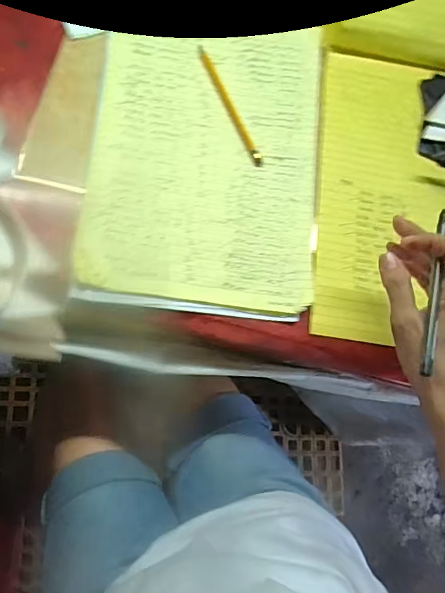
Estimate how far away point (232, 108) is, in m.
0.48
